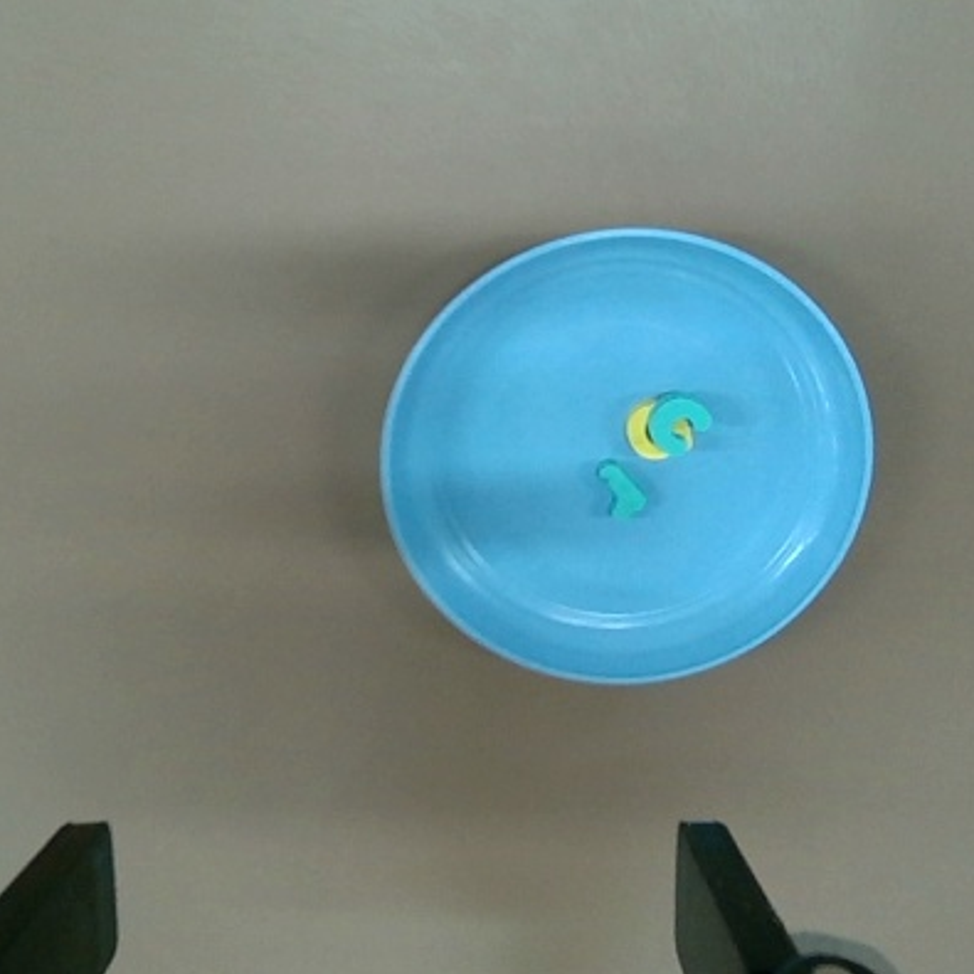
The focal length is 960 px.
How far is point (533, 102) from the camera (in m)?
0.363
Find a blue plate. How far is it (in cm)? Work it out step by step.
Position in the image: (519, 390)
Opposite edges: (383, 456), (871, 456)
Span in the image = 871 − 383 = 488 px
Real span ≈ 19.7 cm
Depth = focal length × real span ÷ span in the image = 960 × 19.7 ÷ 488 = 38.8 cm
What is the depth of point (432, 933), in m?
0.511
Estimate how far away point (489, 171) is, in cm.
37.3
